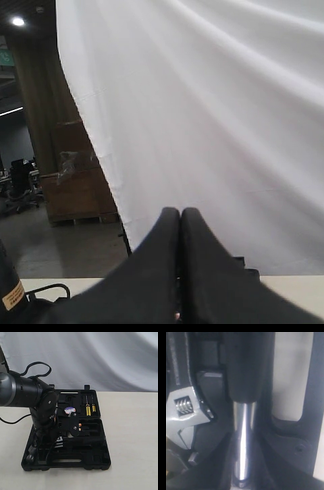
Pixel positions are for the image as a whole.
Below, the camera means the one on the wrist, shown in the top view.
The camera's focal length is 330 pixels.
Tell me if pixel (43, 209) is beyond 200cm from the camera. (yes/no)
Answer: yes
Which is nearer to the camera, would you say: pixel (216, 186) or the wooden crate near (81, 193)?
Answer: pixel (216, 186)
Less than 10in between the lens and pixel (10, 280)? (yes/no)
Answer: no
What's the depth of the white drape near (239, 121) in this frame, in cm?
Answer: 74.2cm
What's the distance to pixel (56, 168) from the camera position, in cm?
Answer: 384.7cm
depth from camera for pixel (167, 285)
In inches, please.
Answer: 2.7in
